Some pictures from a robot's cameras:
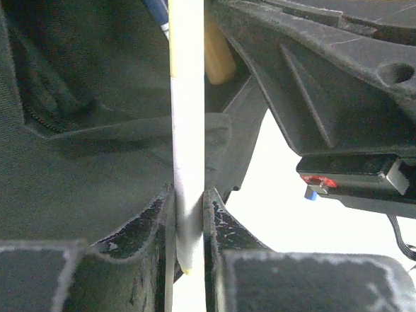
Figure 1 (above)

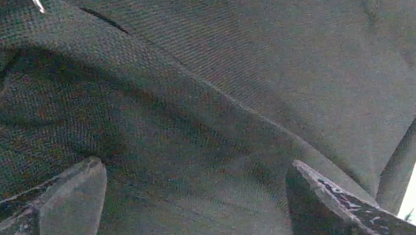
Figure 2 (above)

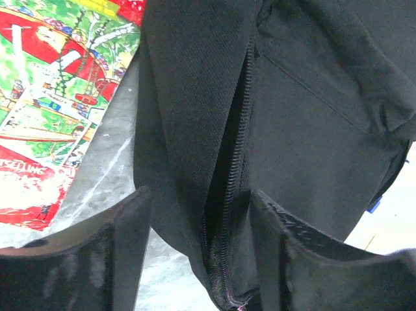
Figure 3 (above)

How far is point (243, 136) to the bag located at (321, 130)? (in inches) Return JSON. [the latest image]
{"value_in": 7.3}
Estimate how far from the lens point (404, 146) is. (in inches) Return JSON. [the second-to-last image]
{"value_in": 9.8}
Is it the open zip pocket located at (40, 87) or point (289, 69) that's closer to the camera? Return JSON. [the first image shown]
{"value": "point (289, 69)"}
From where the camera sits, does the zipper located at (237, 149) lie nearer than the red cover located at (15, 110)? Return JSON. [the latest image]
{"value": true}
